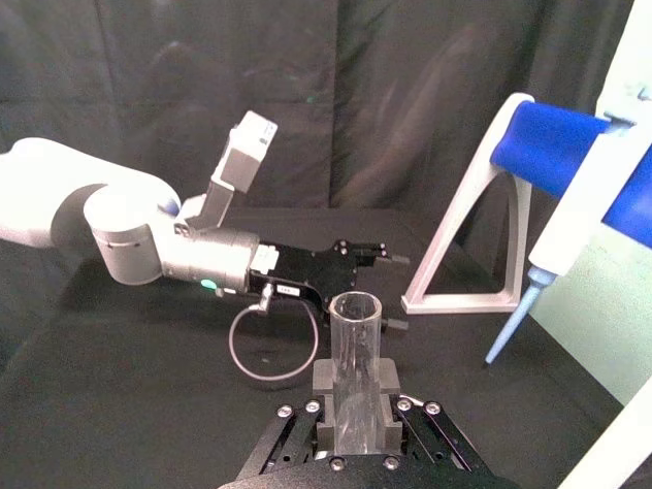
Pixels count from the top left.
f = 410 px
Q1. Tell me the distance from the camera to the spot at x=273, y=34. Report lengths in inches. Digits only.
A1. 25.9

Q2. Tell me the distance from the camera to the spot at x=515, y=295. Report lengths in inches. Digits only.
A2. 21.8

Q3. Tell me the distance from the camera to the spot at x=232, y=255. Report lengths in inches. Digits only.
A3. 14.3

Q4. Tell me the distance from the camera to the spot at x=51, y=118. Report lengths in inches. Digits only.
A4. 26.8

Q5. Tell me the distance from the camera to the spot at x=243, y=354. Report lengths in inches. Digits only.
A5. 17.0

